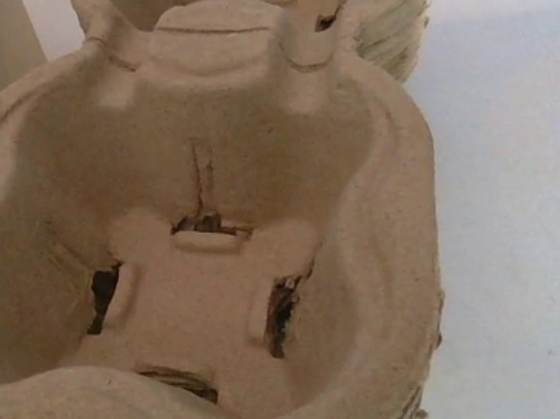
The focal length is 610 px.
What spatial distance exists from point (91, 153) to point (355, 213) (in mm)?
69

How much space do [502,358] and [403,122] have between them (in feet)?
0.265

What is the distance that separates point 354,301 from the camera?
10.3 centimetres

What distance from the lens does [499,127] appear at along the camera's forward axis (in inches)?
8.90

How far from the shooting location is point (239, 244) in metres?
0.154

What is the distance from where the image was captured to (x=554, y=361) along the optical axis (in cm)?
16.7

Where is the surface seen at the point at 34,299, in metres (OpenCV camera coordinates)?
(-0.055, 0.020, 0.131)

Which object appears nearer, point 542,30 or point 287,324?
point 287,324

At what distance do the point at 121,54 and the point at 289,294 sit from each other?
7.4cm

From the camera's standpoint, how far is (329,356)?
0.355 ft

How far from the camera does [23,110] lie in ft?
0.456

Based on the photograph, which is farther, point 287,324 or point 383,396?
point 287,324

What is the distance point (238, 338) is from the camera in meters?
0.140

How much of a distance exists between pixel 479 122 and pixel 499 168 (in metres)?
0.023

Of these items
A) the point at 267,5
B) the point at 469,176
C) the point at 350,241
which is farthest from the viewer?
the point at 469,176

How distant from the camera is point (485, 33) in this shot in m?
0.263

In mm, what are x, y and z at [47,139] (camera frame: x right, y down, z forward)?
(-56, -17, 141)

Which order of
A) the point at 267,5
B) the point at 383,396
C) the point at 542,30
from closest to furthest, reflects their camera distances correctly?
1. the point at 383,396
2. the point at 267,5
3. the point at 542,30

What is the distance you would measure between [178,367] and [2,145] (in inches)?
2.57

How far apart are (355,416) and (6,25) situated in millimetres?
199

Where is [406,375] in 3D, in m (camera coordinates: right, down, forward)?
(0.019, 0.025, 0.093)

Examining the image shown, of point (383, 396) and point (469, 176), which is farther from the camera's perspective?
point (469, 176)

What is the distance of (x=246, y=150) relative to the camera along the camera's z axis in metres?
0.147
